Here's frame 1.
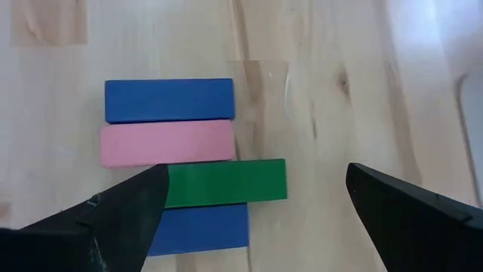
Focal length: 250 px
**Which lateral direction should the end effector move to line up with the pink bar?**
left

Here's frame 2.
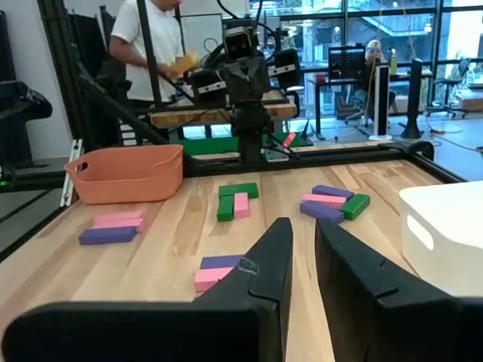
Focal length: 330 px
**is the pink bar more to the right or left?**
right

